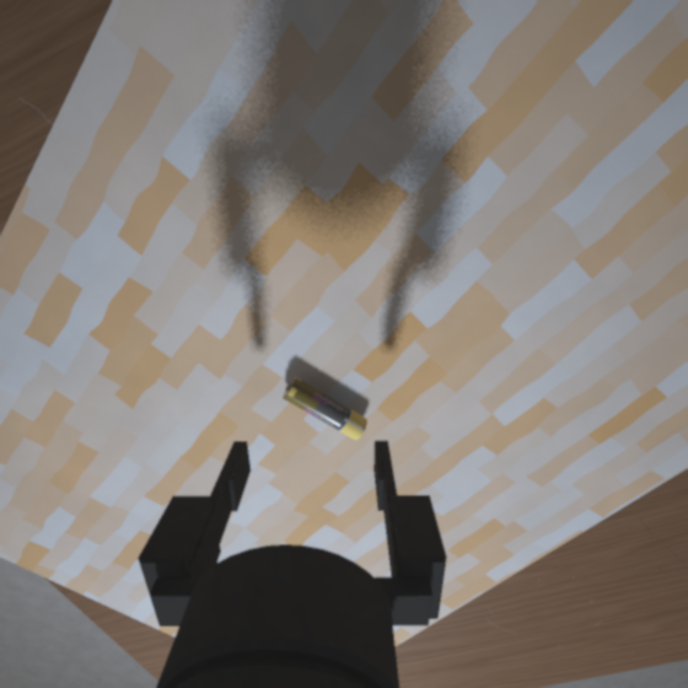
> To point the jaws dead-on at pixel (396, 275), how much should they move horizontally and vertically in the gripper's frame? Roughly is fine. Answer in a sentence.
Aligning the claw with pixel (396, 275) in the tool frame takes 4 cm right and 8 cm up.
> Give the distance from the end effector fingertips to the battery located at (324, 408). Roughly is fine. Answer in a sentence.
The gap from the gripper tips to the battery located at (324, 408) is around 3 cm.
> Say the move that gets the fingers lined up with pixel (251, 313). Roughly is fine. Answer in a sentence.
Pointing the fingers straight at pixel (251, 313) calls for a shift of 3 cm left and 6 cm up.
